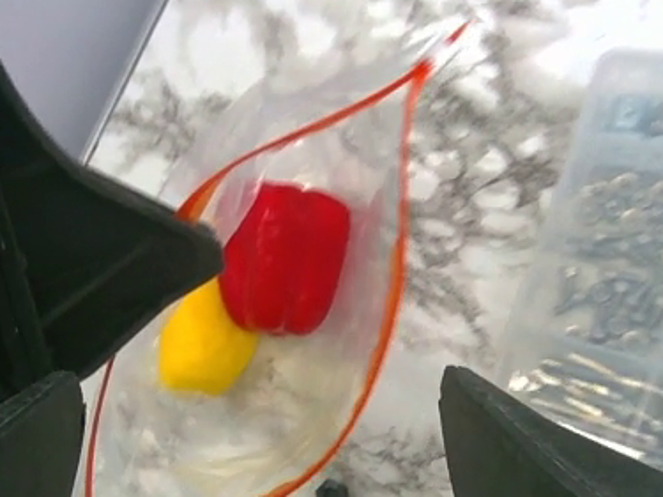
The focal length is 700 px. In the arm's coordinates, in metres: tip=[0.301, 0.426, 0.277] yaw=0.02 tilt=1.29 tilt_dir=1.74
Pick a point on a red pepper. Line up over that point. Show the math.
Red pepper: pixel (285, 255)
Where the gripper would land: (510, 492)
Gap right in the image ≈ -0.091 m
Gap up in the image ≈ 0.126 m
Image right, in the arm's axes = (cos(yaw), sin(yaw)) = (cos(0.02), sin(0.02)) = (1.000, 0.020)
Image up, in the arm's axes = (-sin(yaw), cos(yaw)) = (-0.020, 1.000)
Move = gap right × image right + gap up × image up = -0.091 × (1.000, 0.020) + 0.126 × (-0.020, 1.000) = (-0.094, 0.124) m
Target = tip + move = (0.301, 0.426) + (-0.094, 0.124) = (0.207, 0.550) m
Distance to move = √((-0.094)² + 0.124²) = 0.156 m
Lined up to begin with (within 0.02 m)? 0.156 ≥ 0.02, so no
